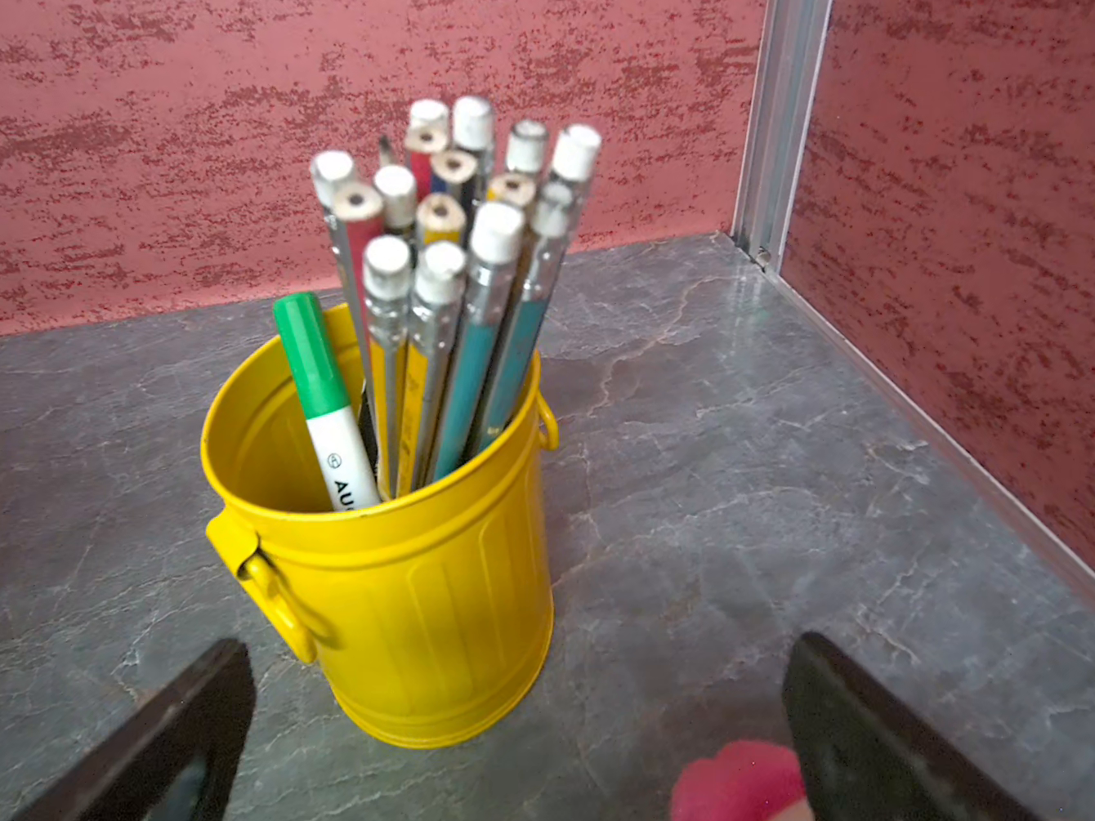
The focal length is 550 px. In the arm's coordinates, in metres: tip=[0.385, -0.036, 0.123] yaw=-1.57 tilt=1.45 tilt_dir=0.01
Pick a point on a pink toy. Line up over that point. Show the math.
Pink toy: at (730, 797)
Where the gripper would land: below the picture
Offset right in the picture ≈ 0.047 m
Offset up in the picture ≈ 0.004 m
Picture right, in the arm's axes = (cos(yaw), sin(yaw)) = (cos(-1.57), sin(-1.57)) = (0.001, -1.000)
Picture up, in the arm's axes = (-sin(yaw), cos(yaw)) = (1.000, 0.001)
Move = offset right · picture right + offset up · picture up = 0.047 · (0.001, -1.000) + 0.004 · (1.000, 0.001) = (0.004, -0.047) m
Target = tip + move = (0.385, -0.036) + (0.004, -0.047) = (0.389, -0.083) m
Length of the move = √(0.004² + (-0.047)²) = 0.047 m
Lined up before moving (within 0.02 m)? 0.047 ≥ 0.02, so no
